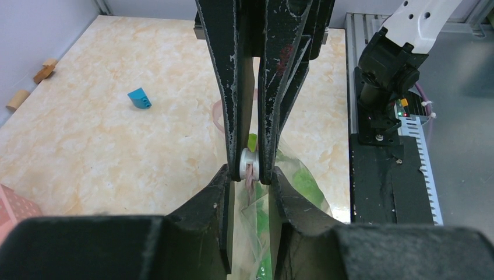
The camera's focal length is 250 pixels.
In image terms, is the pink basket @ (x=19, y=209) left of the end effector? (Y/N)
Y
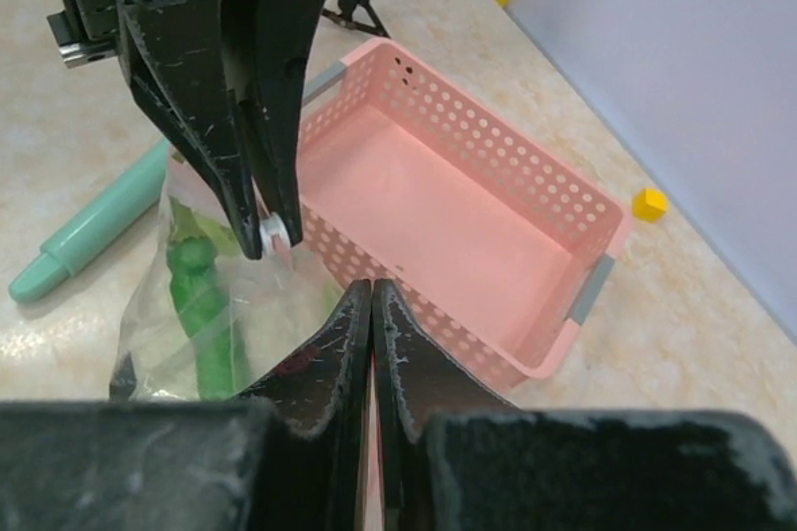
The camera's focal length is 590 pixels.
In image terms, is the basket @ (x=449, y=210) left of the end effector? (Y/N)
N
